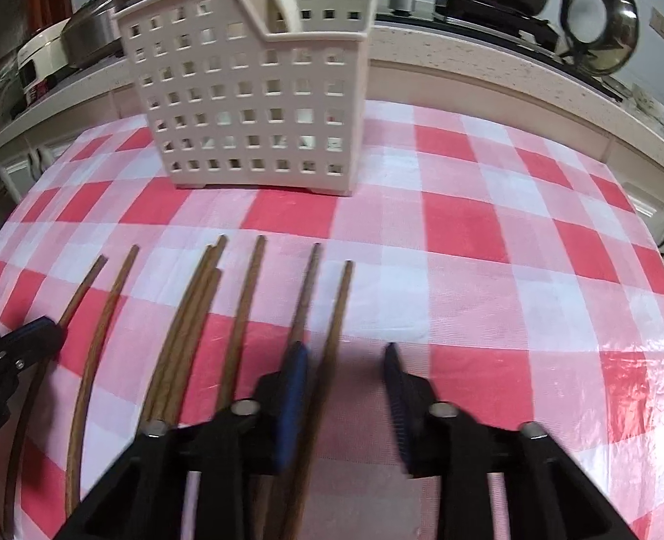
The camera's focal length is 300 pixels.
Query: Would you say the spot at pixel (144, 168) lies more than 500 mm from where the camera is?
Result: No
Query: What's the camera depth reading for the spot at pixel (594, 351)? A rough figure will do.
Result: About 122 mm from the camera.
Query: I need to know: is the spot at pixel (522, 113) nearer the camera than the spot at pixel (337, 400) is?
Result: No
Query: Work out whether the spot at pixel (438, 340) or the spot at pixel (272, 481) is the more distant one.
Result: The spot at pixel (438, 340).
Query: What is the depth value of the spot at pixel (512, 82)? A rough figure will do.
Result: The camera is 231 mm from the spot at pixel (512, 82).
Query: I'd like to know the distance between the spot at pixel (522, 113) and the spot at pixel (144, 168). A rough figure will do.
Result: I get 413 mm.
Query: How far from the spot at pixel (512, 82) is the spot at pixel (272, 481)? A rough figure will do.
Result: Looks like 381 mm.
